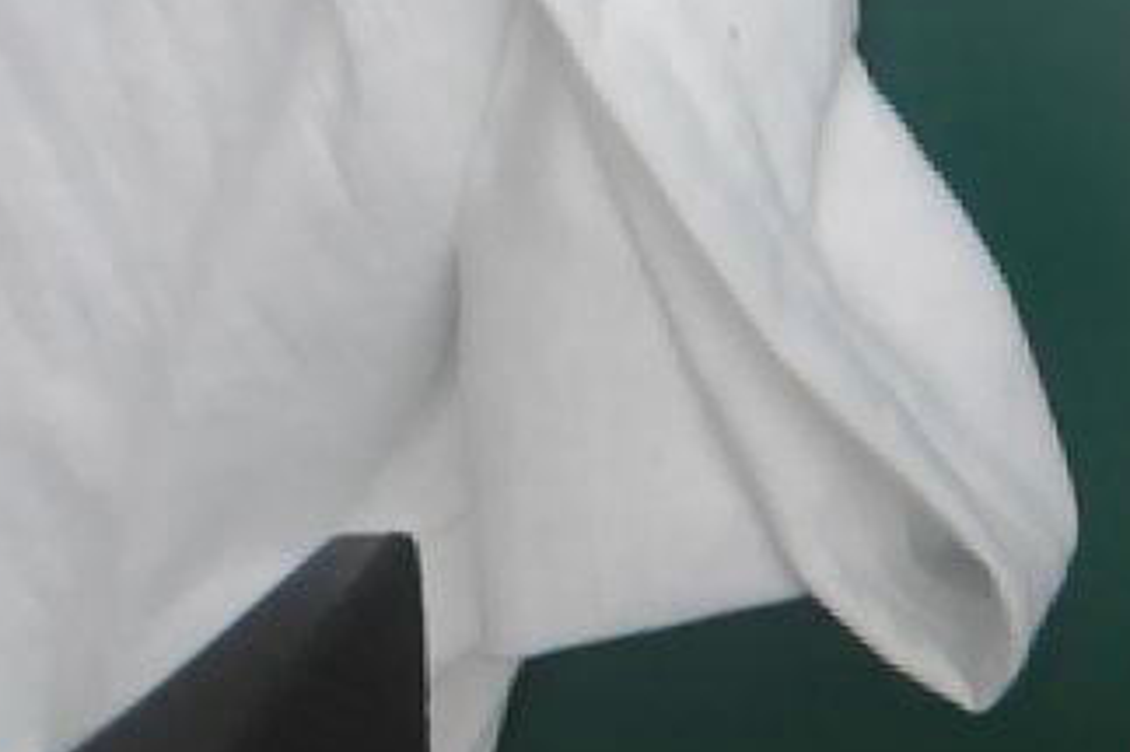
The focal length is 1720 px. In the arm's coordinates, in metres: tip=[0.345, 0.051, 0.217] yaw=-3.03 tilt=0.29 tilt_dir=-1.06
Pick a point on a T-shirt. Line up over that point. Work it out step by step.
T-shirt: pixel (890, 466)
Where the gripper would land: (881, 371)
Offset right in the image ≈ 0.001 m
Offset up in the image ≈ -0.014 m
Image right, in the arm's axes = (cos(yaw), sin(yaw)) = (cos(-3.03), sin(-3.03)) = (-0.994, -0.111)
Image up, in the arm's axes = (-sin(yaw), cos(yaw)) = (0.111, -0.994)
Move = offset right × image right + offset up × image up = 0.001 × (-0.994, -0.111) + (-0.014) × (0.111, -0.994) = (-0.003, 0.014) m
Target = tip + move = (0.345, 0.051) + (-0.003, 0.014) = (0.342, 0.065) m
Distance to move = √((-0.003)² + 0.014²) = 0.014 m
Lined up to begin with (within 0.02 m)? 0.014 < 0.02, so yes
